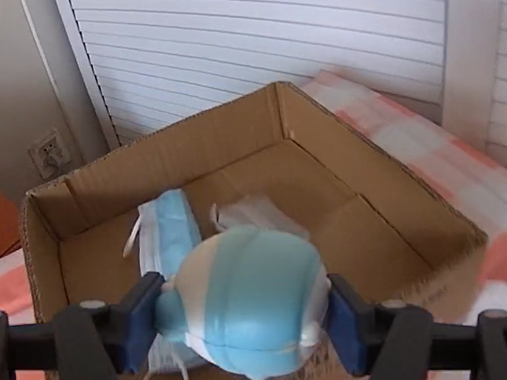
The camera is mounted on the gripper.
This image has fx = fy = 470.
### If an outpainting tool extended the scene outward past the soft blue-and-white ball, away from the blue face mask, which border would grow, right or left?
Right.

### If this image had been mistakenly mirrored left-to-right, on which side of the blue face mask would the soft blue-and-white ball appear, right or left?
Left.

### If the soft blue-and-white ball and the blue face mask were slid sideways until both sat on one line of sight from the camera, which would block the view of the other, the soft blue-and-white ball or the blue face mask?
The soft blue-and-white ball.

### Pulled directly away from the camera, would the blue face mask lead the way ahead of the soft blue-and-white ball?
Yes.

